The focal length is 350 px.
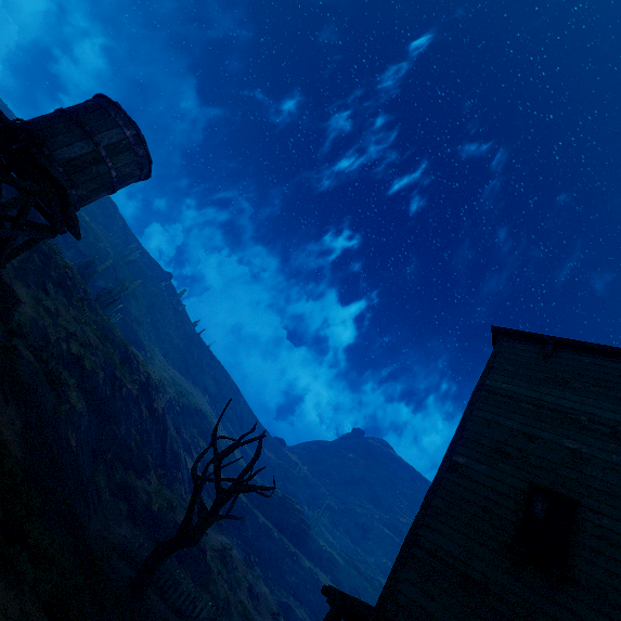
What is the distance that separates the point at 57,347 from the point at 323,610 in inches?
1831

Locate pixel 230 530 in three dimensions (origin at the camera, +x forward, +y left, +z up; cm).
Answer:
(4128, 925, -2533)

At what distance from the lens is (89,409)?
1907 centimetres

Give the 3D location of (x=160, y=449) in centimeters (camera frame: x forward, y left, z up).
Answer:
(2830, 1193, -1101)

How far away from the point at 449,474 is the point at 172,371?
7085 centimetres

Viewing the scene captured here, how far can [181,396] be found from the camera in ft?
168

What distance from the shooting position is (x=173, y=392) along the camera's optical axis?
154ft

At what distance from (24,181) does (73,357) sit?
1328 centimetres

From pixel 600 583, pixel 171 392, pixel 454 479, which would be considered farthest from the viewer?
pixel 171 392

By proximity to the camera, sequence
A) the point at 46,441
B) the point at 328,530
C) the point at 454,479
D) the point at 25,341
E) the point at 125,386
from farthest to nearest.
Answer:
the point at 328,530
the point at 125,386
the point at 25,341
the point at 46,441
the point at 454,479

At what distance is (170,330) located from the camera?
7860 cm

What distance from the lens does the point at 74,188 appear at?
9490mm

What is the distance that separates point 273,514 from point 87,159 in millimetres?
52946

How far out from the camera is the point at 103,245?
55.6m

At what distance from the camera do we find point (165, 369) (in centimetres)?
5762

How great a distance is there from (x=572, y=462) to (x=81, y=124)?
561 inches

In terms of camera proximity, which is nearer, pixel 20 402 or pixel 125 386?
pixel 20 402

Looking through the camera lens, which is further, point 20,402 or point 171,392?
point 171,392

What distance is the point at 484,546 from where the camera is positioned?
21.2 feet

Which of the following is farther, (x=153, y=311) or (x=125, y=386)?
(x=153, y=311)

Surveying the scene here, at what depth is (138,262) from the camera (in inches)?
3041

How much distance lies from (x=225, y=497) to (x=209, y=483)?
1388 inches

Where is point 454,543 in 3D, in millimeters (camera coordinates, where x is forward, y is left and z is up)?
(6662, -2708, -4356)
